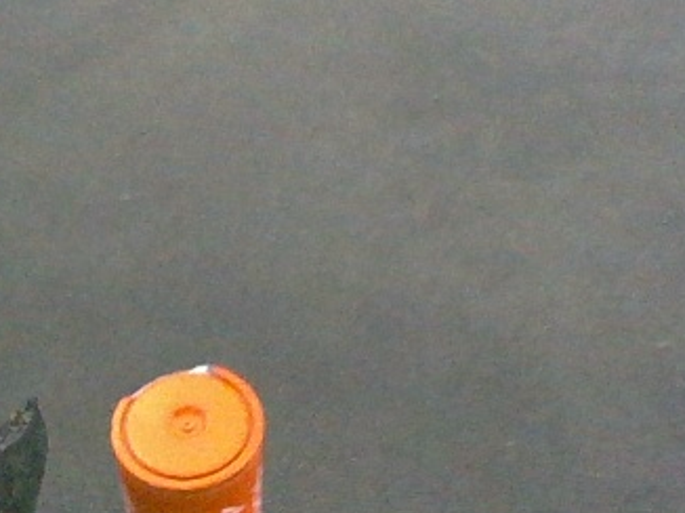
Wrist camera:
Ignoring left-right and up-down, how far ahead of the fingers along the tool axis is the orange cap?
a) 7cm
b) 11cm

b)

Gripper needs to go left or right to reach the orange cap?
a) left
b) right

a)

